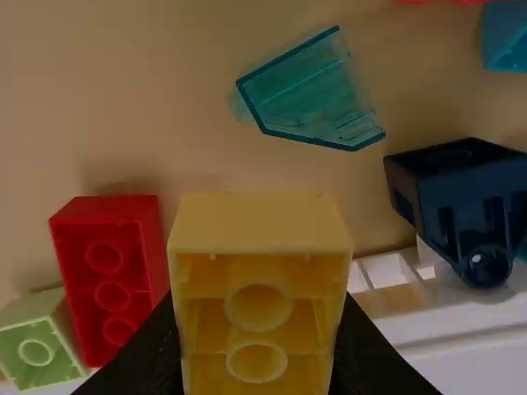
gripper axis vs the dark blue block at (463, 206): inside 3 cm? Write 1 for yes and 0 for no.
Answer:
0
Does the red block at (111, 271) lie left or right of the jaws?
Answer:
It's left for the red block at (111, 271).
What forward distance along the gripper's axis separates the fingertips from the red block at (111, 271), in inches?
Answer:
1.2 in or so.
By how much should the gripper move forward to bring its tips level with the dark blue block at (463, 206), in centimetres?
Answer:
Close to 2.2 cm.
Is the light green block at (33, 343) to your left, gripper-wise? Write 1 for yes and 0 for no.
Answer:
1
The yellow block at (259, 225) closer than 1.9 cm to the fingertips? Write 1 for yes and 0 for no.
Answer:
0
